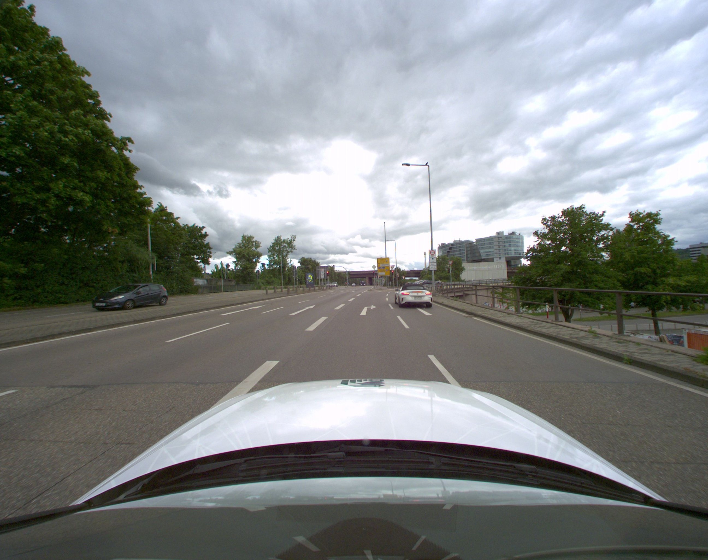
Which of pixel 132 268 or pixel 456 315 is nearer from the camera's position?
pixel 456 315

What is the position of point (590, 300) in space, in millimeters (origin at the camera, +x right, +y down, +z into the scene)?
(20341, 1931, 23281)

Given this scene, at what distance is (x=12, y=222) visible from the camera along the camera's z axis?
13.6 metres

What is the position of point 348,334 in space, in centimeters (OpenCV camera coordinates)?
(-29, 158, 759)

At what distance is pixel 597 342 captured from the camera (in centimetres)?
569

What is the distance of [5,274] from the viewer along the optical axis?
1428 centimetres

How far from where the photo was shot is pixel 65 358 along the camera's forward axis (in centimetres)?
546

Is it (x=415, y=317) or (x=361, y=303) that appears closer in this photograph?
(x=415, y=317)

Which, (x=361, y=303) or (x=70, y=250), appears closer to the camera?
(x=361, y=303)

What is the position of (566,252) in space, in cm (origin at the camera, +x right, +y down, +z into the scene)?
(1968, -244, 2514)

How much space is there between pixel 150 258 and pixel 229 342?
23430 millimetres

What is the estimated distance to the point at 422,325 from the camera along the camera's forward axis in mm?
8774

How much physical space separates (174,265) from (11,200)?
13238mm

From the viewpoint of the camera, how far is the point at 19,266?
14.9m

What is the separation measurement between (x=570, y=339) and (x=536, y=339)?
0.68 meters

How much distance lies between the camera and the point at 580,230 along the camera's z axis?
2371 cm

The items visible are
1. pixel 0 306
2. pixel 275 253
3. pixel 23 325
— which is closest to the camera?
pixel 23 325

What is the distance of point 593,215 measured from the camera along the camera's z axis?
2486 cm

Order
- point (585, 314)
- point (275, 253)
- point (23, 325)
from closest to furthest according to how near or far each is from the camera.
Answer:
point (23, 325) < point (585, 314) < point (275, 253)

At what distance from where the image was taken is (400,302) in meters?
14.6

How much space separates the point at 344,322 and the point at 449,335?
12.8 feet

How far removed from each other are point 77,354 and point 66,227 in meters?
21.5

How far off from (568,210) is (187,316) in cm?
3111
